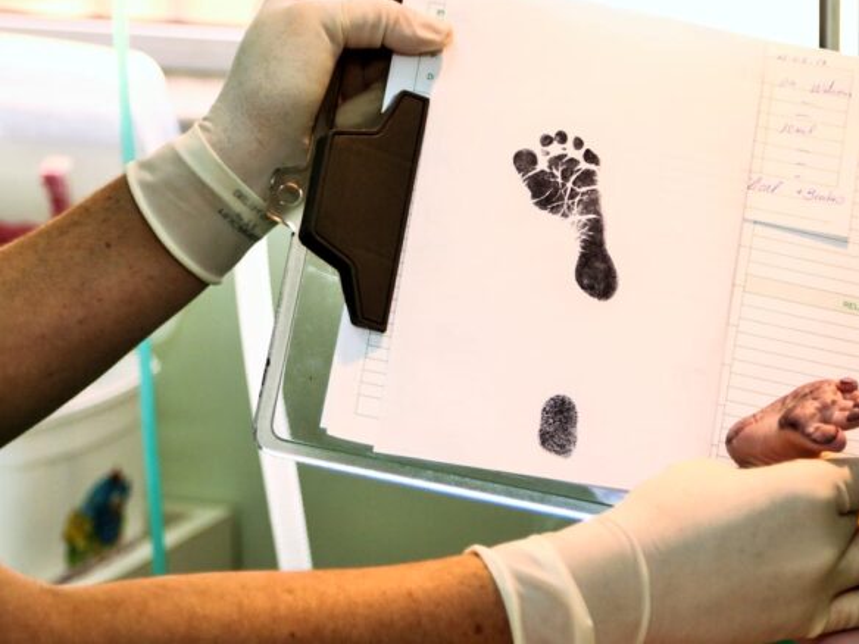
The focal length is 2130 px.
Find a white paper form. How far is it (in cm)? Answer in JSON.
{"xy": [530, 255], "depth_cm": 91.5}
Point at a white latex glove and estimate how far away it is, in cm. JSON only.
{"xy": [265, 116], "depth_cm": 94.9}
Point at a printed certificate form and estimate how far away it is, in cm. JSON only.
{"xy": [734, 262], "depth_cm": 91.3}
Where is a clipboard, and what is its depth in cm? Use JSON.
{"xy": [366, 305], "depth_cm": 91.2}
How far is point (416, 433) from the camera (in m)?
0.91
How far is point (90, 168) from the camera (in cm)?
124.9
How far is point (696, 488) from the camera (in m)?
0.84
